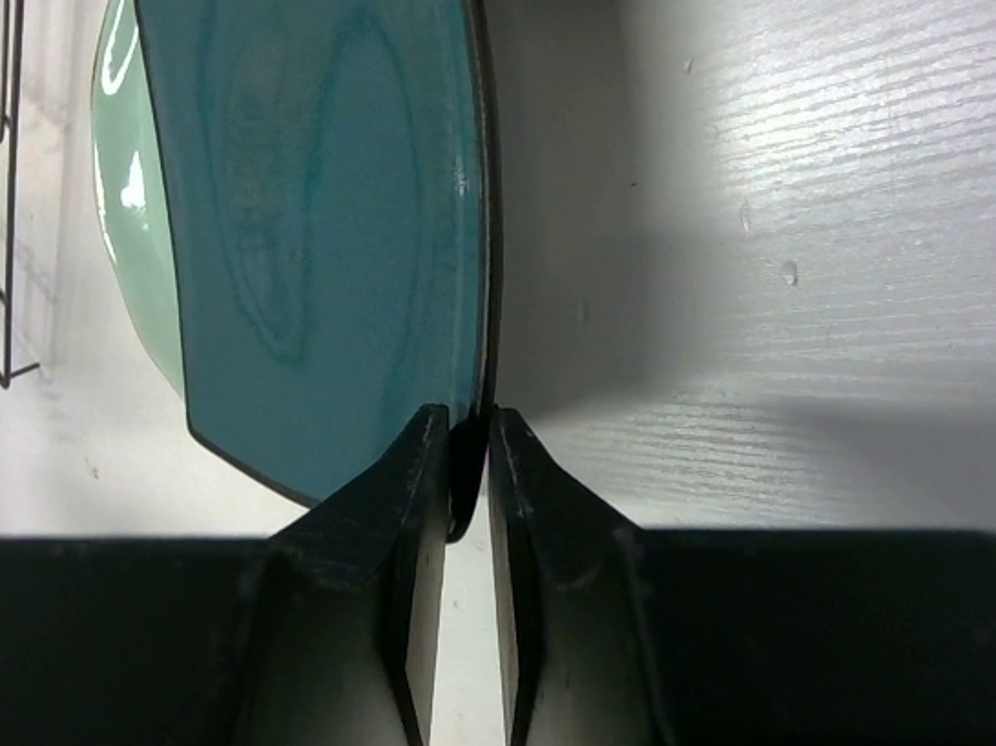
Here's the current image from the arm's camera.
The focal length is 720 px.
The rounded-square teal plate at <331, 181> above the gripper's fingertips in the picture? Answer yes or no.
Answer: Yes.
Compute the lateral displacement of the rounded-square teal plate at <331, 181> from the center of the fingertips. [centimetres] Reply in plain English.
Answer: 3.7 centimeters to the left.
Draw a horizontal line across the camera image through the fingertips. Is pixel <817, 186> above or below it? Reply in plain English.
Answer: In the camera image, pixel <817, 186> is above the fingertips.
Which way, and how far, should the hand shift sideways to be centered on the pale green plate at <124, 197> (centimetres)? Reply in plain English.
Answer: Just about 14.2 centimeters to the left.
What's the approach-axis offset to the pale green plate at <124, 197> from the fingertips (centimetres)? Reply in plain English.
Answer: Something like 14.8 centimeters.
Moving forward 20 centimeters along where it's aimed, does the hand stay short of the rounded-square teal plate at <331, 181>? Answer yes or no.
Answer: No
